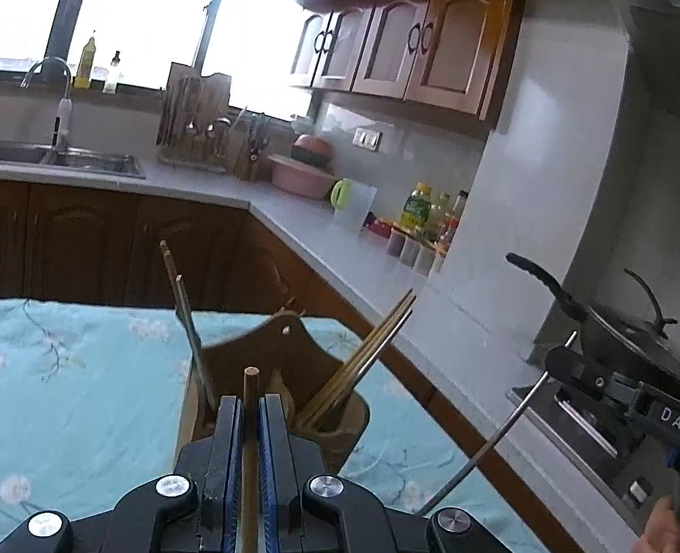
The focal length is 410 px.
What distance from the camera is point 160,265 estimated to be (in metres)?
1.244

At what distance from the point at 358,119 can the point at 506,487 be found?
5.354ft

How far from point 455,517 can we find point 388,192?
1587 millimetres

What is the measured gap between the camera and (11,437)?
277mm

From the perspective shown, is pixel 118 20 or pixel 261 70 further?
pixel 261 70

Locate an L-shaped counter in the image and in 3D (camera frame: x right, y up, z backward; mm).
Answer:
[320, 250], at (-49, 64, -1037)

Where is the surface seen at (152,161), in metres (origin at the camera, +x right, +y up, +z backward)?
(-0.733, 0.478, -1.507)

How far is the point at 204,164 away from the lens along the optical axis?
1.555 m

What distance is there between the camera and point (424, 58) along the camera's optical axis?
3.520 ft

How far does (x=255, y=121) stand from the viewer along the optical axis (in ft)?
5.254

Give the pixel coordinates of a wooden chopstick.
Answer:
[249,533]

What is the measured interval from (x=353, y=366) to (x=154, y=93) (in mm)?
1608

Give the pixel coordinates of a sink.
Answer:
(31, 153)

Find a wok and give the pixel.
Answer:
(629, 345)

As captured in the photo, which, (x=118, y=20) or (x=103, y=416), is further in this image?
(x=118, y=20)

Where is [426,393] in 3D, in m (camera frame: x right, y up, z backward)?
(0.149, -0.189, -0.663)

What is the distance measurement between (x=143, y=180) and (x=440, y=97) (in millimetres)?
911

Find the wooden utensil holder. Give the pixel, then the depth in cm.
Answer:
(289, 351), 34.6 cm

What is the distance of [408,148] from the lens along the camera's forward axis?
1.531 m

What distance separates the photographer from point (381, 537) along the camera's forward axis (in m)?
0.062

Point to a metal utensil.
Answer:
[189,325]

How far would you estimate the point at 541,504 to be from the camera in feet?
1.484

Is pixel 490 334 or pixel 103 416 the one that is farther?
pixel 490 334
